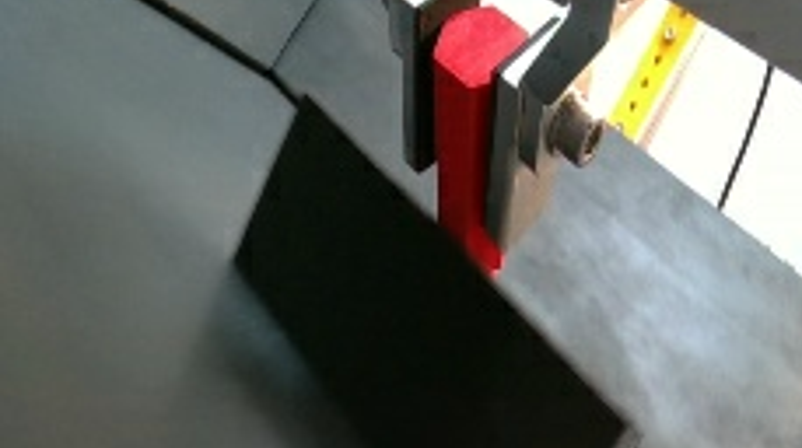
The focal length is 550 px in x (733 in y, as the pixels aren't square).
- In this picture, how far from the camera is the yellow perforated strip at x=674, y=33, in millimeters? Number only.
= 514
